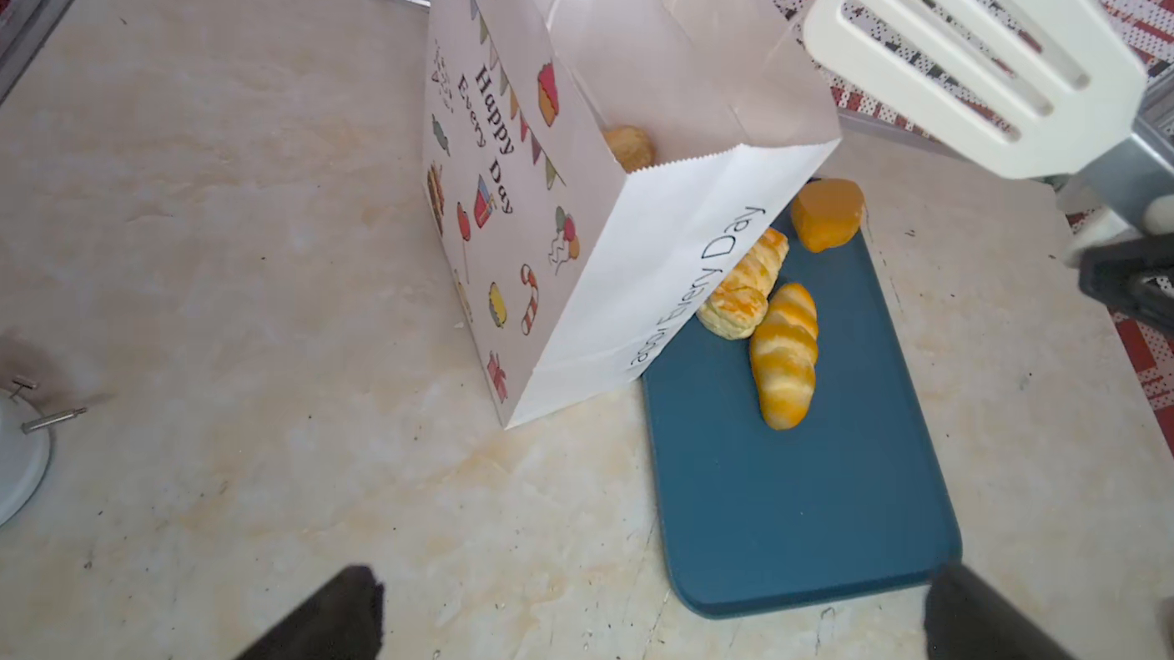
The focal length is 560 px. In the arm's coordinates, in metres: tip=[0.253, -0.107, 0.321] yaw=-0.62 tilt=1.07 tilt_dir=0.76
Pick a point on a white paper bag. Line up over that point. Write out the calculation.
White paper bag: at (587, 251)
Going straight down, the gripper lands at: (478, 652)
Gap right in the picture ≈ 0.003 m
Gap up in the picture ≈ 0.123 m
Picture right, in the arm's axes = (cos(yaw), sin(yaw)) = (cos(-0.62), sin(-0.62)) = (0.814, -0.581)
Picture up, in the arm's axes = (-sin(yaw), cos(yaw)) = (0.581, 0.814)
Move = gap right × picture right + gap up × picture up = 0.003 × (0.814, -0.581) + 0.123 × (0.581, 0.814) = (0.074, 0.098) m
Target = tip + move = (0.253, -0.107) + (0.074, 0.098) = (0.327, -0.009) m
Distance to move = √(0.074² + 0.098²) = 0.123 m
Lined up to begin with (within 0.02 m)? 0.123 ≥ 0.02, so no
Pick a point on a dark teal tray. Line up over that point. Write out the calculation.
Dark teal tray: at (799, 516)
Going straight down, the gripper lands at: (478, 652)
Gap right in the picture ≈ 0.233 m
Gap up in the picture ≈ 0.085 m
Picture right, in the arm's axes = (cos(yaw), sin(yaw)) = (cos(-0.62), sin(-0.62)) = (0.814, -0.581)
Picture up, in the arm's axes = (-sin(yaw), cos(yaw)) = (0.581, 0.814)
Move = gap right × picture right + gap up × picture up = 0.233 × (0.814, -0.581) + 0.085 × (0.581, 0.814) = (0.239, -0.066) m
Target = tip + move = (0.253, -0.107) + (0.239, -0.066) = (0.492, -0.173) m
Distance to move = √(0.239² + (-0.066)²) = 0.248 m
Lined up to begin with (within 0.02 m)? 0.248 ≥ 0.02, so no
